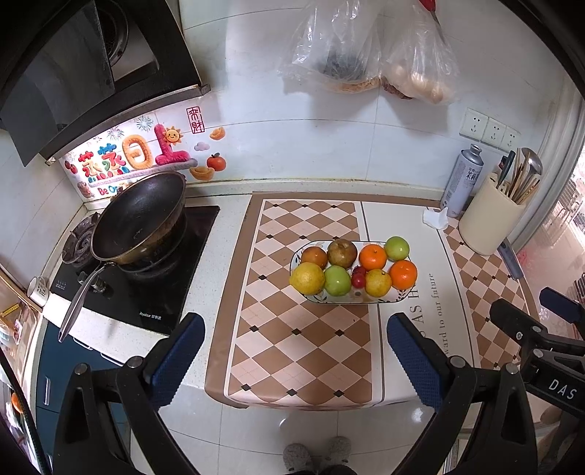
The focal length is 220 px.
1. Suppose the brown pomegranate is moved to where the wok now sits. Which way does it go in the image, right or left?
left
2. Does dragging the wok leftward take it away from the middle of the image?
yes
